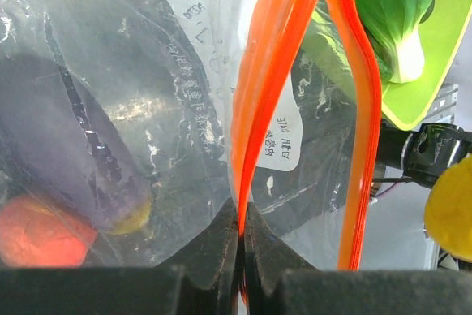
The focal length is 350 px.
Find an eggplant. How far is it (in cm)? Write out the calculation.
Position in the image: (31, 116)
Edges: (26, 190), (96, 102)
Apparent size = sqrt((96 - 26)^2 + (190 - 102)^2) = 112 px
Real size ≈ 8.2 cm
Distance = focal length * real size / apparent size = 350 * 8.2 / 112 = 25.6 cm
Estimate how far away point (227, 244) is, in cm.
9.5
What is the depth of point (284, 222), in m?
0.480
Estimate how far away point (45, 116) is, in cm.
24.4
